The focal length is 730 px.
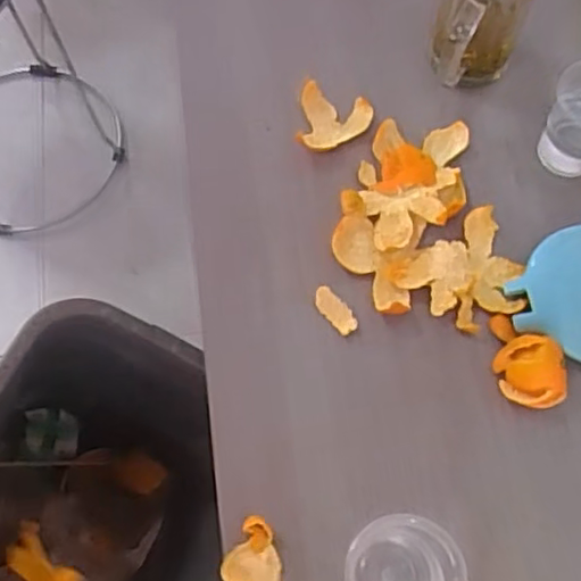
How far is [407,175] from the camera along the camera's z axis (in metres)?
0.63

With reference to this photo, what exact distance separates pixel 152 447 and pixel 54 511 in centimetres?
14.5

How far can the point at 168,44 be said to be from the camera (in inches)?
55.93

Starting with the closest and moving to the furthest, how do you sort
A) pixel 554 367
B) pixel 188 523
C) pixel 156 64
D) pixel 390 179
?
pixel 554 367, pixel 390 179, pixel 188 523, pixel 156 64

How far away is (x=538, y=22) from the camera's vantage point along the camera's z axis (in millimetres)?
781

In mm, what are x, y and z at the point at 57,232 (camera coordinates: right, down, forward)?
(-410, -102, 1279)

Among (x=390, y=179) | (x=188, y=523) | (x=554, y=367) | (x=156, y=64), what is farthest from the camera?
(x=156, y=64)

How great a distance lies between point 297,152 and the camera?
0.66 meters

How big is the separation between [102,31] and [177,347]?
3.405 feet

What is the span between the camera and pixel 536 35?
31.13 inches

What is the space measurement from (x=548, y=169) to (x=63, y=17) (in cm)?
121.6

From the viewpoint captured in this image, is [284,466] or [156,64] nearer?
[284,466]

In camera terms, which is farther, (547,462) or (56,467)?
(56,467)

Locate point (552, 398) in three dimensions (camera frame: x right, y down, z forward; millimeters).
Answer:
(197, 82, 553)

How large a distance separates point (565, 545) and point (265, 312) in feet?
0.95

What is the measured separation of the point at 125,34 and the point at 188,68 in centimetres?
17.4

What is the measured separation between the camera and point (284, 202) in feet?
2.13

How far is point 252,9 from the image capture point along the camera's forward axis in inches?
49.69

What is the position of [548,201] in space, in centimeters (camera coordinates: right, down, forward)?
(23.2, -8.0, 66.1)

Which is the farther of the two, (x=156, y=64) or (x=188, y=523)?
(x=156, y=64)

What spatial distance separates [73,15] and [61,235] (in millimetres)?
536

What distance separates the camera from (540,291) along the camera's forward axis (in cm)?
58.4

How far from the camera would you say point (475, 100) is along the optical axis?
669mm
